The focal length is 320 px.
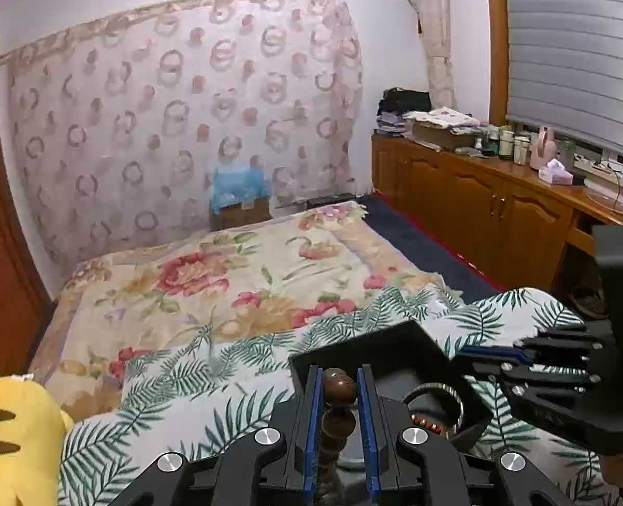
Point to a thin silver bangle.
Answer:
(454, 395)

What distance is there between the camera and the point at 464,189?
1503 millimetres

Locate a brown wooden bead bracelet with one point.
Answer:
[339, 388]

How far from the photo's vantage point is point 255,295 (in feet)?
3.021

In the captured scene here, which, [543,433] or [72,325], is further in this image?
[72,325]

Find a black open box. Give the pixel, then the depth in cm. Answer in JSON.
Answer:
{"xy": [377, 345], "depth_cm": 28.4}

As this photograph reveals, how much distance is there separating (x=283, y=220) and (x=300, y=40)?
4.161ft

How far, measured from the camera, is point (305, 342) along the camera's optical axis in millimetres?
707

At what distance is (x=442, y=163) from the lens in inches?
63.73

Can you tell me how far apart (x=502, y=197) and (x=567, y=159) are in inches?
17.91

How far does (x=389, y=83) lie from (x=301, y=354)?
2.274 metres

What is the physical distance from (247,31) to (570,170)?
1.956m

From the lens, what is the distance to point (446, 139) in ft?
5.126

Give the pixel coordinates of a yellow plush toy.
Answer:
(10, 460)

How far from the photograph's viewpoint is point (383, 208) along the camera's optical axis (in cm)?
142.0

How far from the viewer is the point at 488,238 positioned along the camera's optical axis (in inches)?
55.92

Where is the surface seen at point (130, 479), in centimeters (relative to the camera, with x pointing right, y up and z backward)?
(-17.7, -19.9, -20.3)

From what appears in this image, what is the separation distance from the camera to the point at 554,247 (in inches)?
41.60

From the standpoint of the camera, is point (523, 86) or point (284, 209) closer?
point (523, 86)

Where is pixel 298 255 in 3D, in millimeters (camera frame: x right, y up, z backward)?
(-46, -8, -1133)

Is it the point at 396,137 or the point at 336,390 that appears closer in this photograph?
the point at 336,390
